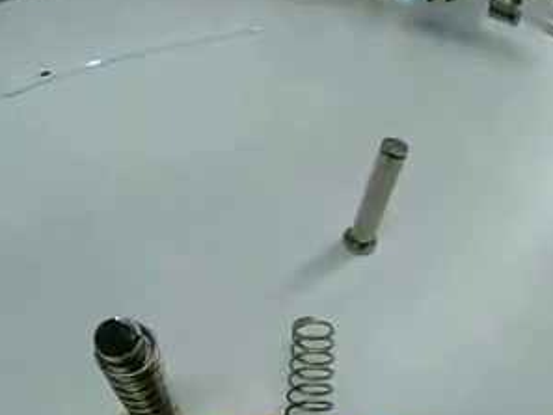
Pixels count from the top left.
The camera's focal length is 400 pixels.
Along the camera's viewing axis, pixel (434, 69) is 429 mm out.
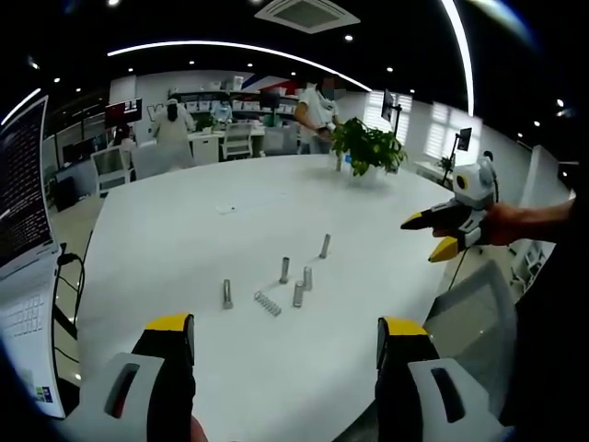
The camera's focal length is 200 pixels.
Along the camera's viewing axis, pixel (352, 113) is 5275 mm out.
